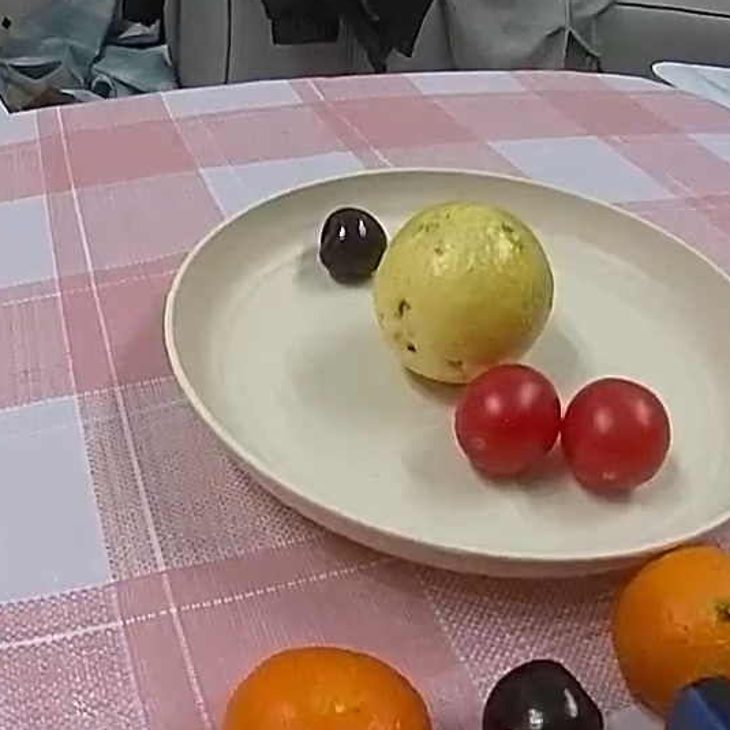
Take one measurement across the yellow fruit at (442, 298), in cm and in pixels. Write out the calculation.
True span ≈ 5.3 cm
Edges: (381, 329), (544, 248)
Apparent span = √((544 − 381)² + (329 − 248)²) = 182 px
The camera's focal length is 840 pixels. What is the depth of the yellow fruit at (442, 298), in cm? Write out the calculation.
Distance from the camera = focal length × true span / apparent span = 840 × 5.3 / 182 = 24.5 cm
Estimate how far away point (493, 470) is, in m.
0.223
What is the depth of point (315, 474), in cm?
22.7
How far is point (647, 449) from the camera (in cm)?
21.1
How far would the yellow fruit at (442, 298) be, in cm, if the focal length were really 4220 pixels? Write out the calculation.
Distance from the camera = focal length × true span / apparent span = 4220 × 5.3 / 182 = 122.9 cm
